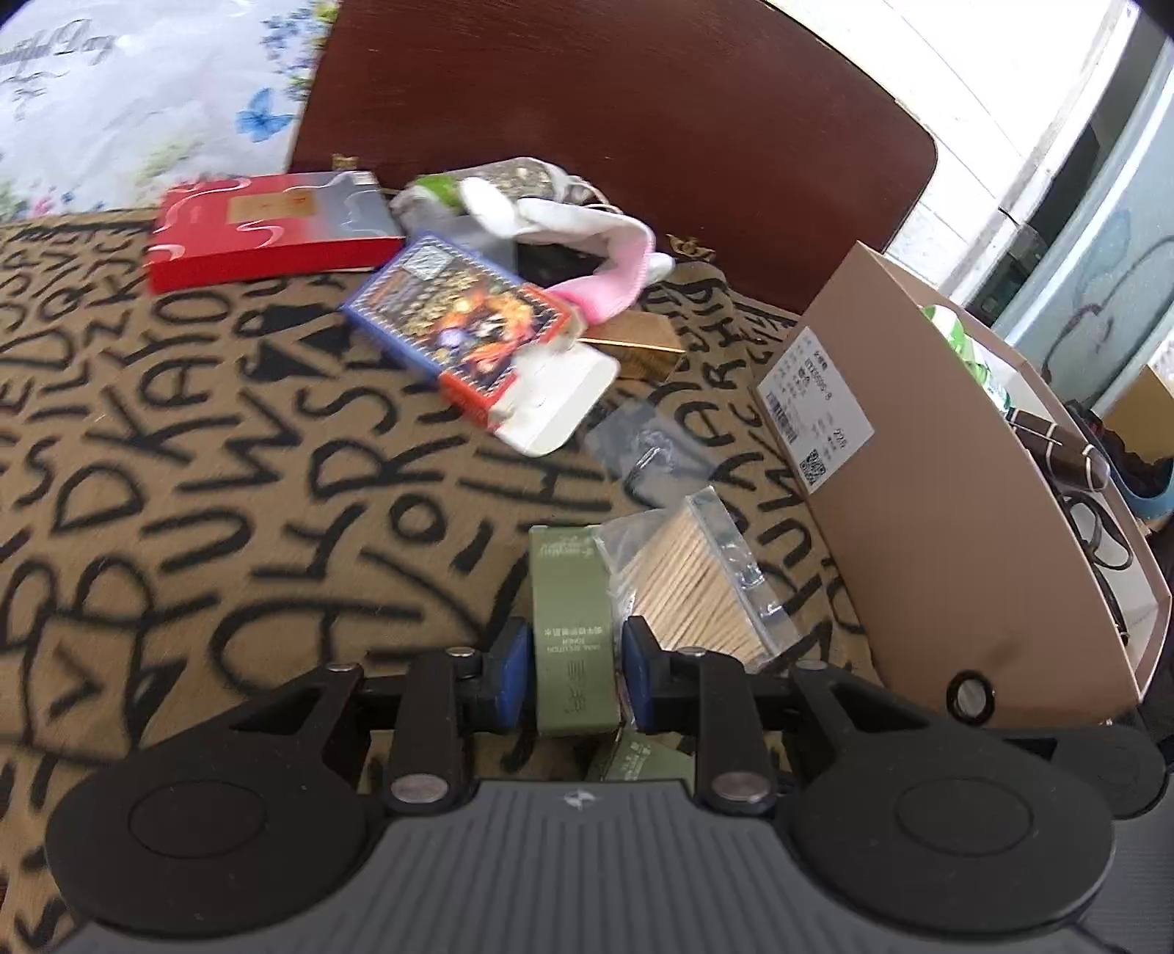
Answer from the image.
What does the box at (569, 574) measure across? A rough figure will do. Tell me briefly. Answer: To grasp the box at (569, 574), the gripper must open about 0.02 metres.
